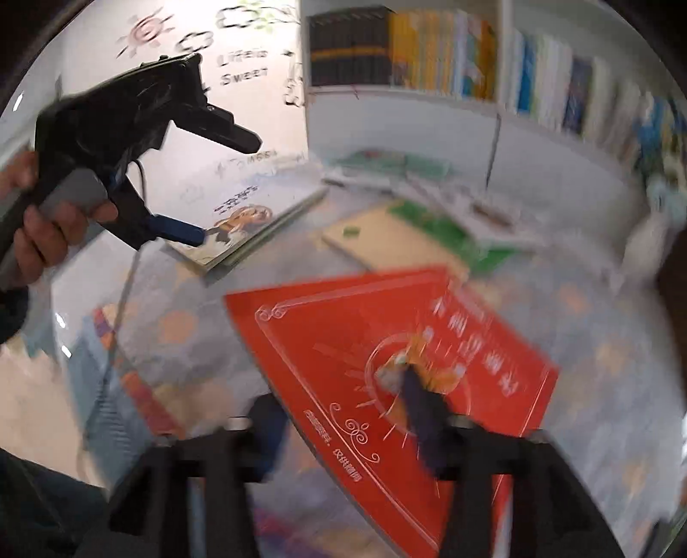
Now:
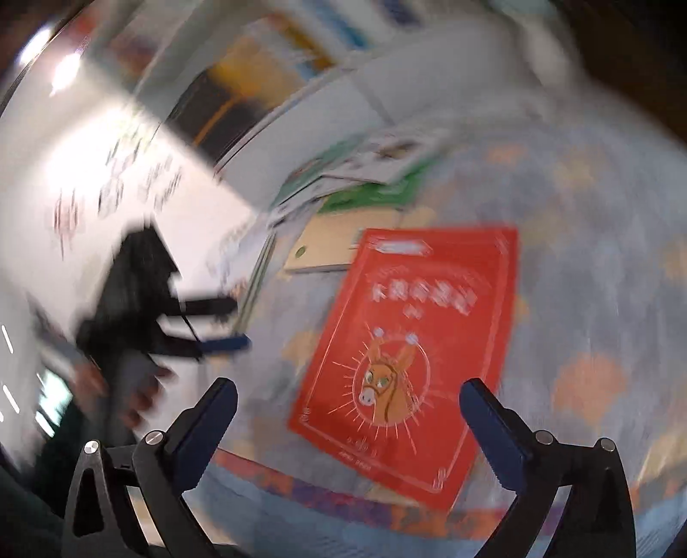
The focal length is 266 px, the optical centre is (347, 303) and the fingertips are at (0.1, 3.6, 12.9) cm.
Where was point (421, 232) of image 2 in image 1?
[485, 306]
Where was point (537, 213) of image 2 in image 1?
[575, 370]
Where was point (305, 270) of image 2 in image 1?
[348, 254]
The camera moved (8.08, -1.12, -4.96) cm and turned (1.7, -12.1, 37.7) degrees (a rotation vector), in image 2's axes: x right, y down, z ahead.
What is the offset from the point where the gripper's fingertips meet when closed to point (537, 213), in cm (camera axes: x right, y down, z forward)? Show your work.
Same point in image 1: (575, 370)
Lens distortion: too large to triangulate
Estimated depth ≈ 18.2 cm
Right of the camera ≈ 16.9 cm
Down from the camera ≈ -8.0 cm
From the fingertips = (right, down, depth) − fingertips = (16.9, -8.0, 18.2) − (0.1, 3.6, 12.9) = (16.8, -11.6, 5.3) cm
Between the fingers? no
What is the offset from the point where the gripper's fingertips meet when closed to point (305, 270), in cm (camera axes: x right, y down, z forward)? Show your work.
Same point in image 1: (348, 254)
Lens distortion: small
Without the rotation = (348, 254) rotated by (-1.7, 12.1, -37.7) degrees = (373, 253)
Parallax in x = 373 − 305 = 68 px
Pixels from centre = 373 − 347 = 26 px
Depth = (focal length × move right − pixels from centre × move ahead) / parallax = (266 × 8.08 − 26 × (-4.96)) / 68 = (2149.28 − (-128.96)) / 68 = 2278.24 / 68 = 33.5 cm
Right of the camera ≈ -5.4 cm
Down from the camera ≈ -4.3 cm
From the fingertips = (right, down, depth) − fingertips = (-5.4, -4.3, 33.5) − (0.1, 3.6, 12.9) = (-5.5, -7.9, 20.6) cm
Between the fingers? no
